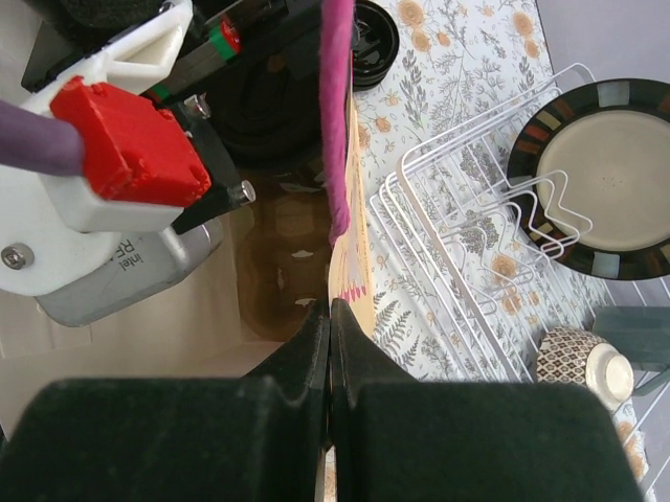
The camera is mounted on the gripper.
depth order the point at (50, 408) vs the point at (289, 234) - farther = The point at (289, 234)
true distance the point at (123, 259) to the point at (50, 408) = 0.059 m
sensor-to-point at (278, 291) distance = 0.357 m
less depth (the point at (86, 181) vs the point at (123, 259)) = The point at (86, 181)
